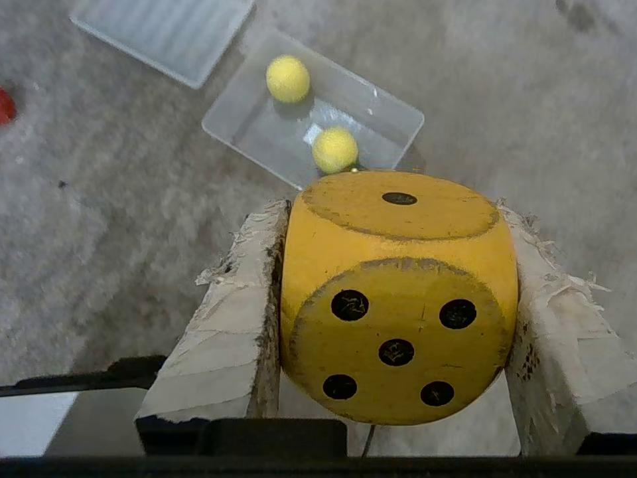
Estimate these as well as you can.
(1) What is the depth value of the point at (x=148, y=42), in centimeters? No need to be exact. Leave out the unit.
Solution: 73
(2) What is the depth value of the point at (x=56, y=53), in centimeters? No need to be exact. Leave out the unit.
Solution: 76
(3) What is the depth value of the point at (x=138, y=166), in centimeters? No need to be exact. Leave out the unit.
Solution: 70
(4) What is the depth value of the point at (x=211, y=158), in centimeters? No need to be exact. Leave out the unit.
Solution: 69
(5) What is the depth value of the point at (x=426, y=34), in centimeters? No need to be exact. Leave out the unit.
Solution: 66
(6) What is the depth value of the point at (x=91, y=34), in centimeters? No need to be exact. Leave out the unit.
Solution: 75
